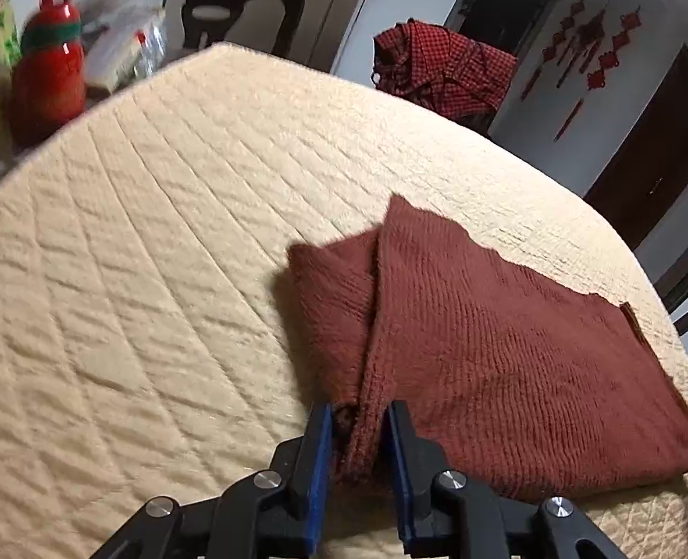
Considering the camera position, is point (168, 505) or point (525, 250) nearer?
point (168, 505)

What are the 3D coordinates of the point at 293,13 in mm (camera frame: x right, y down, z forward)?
(-112, -586, 620)

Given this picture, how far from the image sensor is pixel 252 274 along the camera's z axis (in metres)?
0.187

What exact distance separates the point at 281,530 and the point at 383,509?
0.078 meters

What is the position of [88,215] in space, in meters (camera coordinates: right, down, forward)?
(-0.154, -0.043, 0.175)

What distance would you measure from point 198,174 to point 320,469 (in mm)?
223

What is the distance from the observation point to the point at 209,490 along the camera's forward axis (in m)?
0.107

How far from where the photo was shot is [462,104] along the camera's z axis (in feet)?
3.434

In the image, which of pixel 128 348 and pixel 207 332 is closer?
pixel 128 348

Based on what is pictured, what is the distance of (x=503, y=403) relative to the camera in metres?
0.146

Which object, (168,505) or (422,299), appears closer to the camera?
(168,505)

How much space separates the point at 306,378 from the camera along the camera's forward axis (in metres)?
0.155

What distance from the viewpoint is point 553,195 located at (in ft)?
1.830

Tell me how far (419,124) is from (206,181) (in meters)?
0.391

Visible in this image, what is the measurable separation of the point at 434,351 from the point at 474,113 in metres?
1.184

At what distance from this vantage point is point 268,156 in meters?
0.285

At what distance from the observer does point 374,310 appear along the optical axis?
15.8 centimetres

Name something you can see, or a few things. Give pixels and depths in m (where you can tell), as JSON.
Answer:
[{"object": "red checked cloth", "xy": [441, 68], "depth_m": 0.978}, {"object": "red bottle", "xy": [49, 73]}, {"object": "rust-brown knitted garment", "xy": [506, 358], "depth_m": 0.167}, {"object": "quilted beige desk", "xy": [127, 289], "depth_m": 0.153}]
